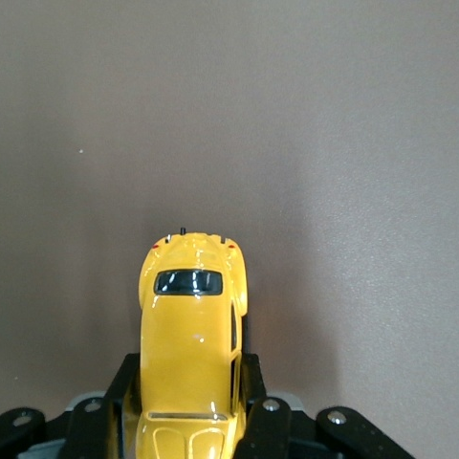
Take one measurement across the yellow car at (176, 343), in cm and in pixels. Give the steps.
True size ≈ 3.7 cm
Edge pixels: (140, 343), (241, 345)
Size in the image = sqrt((241 - 140)^2 + (345 - 343)^2) = 101 px
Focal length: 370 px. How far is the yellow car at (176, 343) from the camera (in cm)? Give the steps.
Depth = focal length * true size / size in the image = 370 * 3.7 / 101 = 13.6 cm
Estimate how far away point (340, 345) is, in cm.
15.8
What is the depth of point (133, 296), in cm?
17.5
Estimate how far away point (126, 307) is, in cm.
17.5
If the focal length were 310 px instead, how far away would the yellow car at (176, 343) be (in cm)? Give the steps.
Depth = focal length * true size / size in the image = 310 * 3.7 / 101 = 11.4 cm
